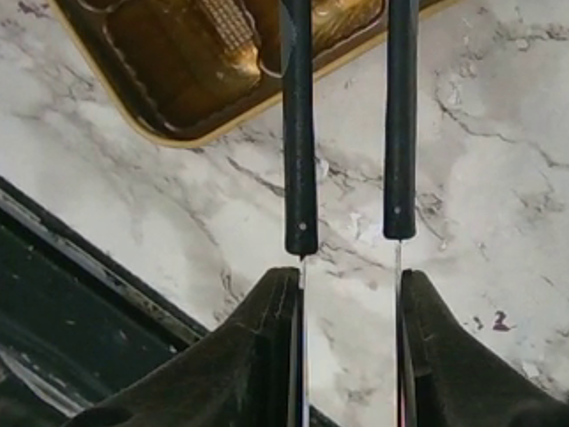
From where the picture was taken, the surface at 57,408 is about 36.5 centimetres away.
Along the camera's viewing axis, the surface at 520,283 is 26.5 centimetres out.
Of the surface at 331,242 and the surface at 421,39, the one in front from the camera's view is the surface at 421,39.
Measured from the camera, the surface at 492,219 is 25.8 centimetres away.
